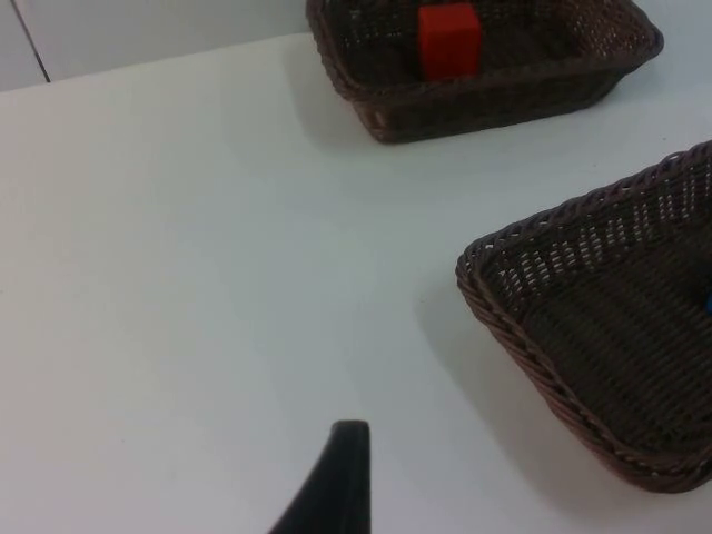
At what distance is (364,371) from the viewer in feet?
1.526

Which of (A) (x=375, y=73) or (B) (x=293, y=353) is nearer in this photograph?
(B) (x=293, y=353)

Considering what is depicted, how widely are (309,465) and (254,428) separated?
0.045 meters

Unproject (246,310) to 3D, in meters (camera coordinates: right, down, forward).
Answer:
(-0.084, 0.023, 0.502)

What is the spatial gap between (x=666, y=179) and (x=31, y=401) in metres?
0.464

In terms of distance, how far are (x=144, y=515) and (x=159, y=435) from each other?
0.169 ft

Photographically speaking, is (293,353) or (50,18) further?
(50,18)

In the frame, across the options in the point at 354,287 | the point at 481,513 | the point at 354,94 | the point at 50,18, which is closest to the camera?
the point at 481,513

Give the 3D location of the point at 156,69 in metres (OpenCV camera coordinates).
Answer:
(-0.211, -0.217, 0.710)

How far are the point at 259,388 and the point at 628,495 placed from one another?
9.33 inches

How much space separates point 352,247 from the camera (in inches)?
21.26

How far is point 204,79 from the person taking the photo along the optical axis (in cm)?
69.7

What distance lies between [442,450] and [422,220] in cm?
20.2

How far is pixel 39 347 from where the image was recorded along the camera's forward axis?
48.7 cm

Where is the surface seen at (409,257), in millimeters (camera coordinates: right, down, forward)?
(38, -17, 531)

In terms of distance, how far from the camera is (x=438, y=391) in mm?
453

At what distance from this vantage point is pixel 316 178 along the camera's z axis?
0.594m

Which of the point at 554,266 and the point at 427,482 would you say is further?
the point at 554,266

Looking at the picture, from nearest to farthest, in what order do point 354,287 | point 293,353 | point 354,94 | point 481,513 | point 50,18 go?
point 481,513 → point 293,353 → point 354,287 → point 354,94 → point 50,18

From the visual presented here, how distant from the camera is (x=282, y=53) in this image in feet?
2.371

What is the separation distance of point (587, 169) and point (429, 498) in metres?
0.328

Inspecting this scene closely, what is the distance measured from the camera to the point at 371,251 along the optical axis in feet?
1.758

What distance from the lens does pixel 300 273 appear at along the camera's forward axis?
0.524 m
